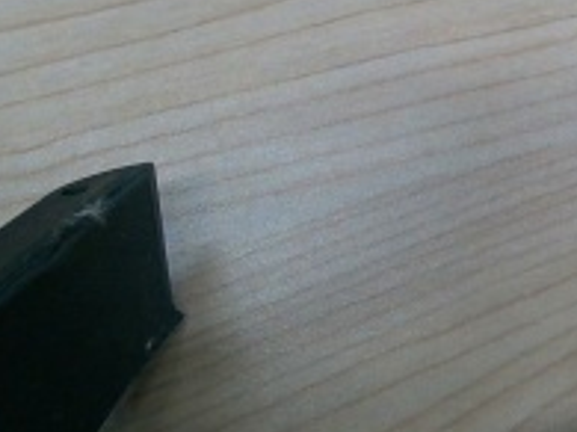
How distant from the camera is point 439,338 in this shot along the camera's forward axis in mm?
115

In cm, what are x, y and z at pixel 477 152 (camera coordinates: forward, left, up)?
(12.2, -3.7, 1.2)

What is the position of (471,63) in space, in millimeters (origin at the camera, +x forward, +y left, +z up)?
(126, -37, 31)

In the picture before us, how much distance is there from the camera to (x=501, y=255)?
0.12m

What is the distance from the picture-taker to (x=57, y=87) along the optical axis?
13.7 centimetres

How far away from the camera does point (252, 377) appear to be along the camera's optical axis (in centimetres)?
11.9

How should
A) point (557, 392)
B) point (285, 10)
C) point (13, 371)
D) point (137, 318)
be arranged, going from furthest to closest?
point (285, 10) > point (557, 392) > point (137, 318) > point (13, 371)

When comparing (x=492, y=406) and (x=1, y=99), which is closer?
(x=492, y=406)

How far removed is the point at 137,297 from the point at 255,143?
0.160ft

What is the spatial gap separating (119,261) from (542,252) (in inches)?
2.94

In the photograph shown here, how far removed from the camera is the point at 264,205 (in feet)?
0.41

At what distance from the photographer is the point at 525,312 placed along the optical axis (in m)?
0.11

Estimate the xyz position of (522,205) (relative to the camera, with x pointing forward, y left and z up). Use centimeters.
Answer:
(11.8, -4.5, 0.2)

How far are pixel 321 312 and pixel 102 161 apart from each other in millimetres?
51

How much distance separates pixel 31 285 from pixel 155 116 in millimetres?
68

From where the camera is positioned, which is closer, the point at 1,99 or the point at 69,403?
the point at 69,403

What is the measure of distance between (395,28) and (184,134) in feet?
0.16

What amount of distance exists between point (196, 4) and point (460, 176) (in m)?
0.07

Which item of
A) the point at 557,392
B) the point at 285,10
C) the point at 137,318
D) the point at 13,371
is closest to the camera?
the point at 13,371

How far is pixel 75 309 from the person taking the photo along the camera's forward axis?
77mm

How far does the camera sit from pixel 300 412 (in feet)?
0.38

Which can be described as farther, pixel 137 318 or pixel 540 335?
pixel 540 335

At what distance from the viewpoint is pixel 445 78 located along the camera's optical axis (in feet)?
0.41
